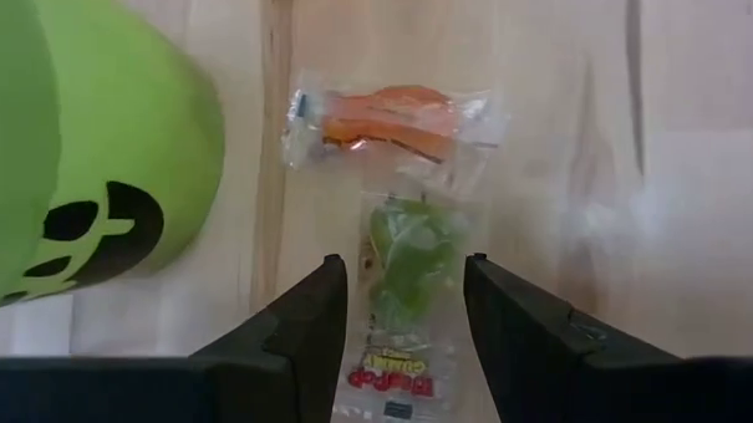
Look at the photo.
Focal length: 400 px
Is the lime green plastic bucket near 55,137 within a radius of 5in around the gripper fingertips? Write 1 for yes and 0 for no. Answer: 1
